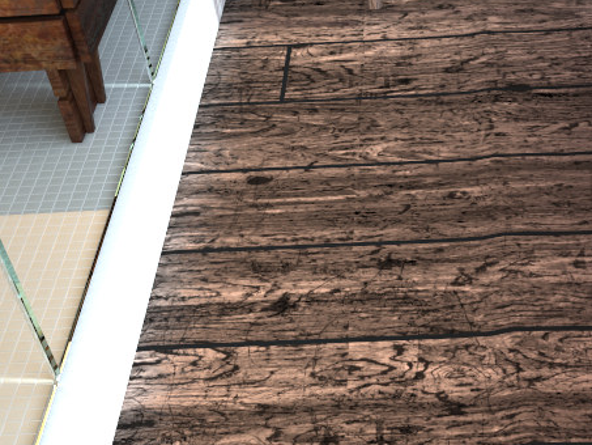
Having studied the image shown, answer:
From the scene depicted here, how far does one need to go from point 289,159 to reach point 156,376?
0.50m

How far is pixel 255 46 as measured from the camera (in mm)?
2250

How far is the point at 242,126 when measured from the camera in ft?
6.65

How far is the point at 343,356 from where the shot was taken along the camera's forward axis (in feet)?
5.10

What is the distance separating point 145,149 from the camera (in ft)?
5.82

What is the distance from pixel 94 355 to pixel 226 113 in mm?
726

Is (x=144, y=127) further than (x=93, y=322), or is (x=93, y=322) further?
(x=144, y=127)

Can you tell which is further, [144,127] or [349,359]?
[144,127]

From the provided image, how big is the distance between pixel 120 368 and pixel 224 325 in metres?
0.16

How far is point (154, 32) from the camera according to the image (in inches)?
76.2

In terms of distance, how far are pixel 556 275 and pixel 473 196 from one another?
22 cm

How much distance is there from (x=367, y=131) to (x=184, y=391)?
0.63 metres

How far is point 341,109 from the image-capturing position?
80.1 inches

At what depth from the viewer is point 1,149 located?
1.27 m

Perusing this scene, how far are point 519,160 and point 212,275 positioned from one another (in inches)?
20.9

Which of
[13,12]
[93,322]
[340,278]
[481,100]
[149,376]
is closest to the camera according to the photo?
[13,12]

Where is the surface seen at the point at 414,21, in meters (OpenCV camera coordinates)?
(0.23, -0.39, 2.26)

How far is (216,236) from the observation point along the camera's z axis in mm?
1793

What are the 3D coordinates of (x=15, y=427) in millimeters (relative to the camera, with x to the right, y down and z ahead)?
(-293, 215, 1259)

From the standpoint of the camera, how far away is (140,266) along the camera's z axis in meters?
1.66

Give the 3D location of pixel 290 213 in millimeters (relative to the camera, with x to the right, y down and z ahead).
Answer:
(-7, -13, 1813)

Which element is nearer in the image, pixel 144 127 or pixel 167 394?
pixel 167 394

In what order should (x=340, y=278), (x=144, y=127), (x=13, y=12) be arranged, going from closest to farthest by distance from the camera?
1. (x=13, y=12)
2. (x=340, y=278)
3. (x=144, y=127)
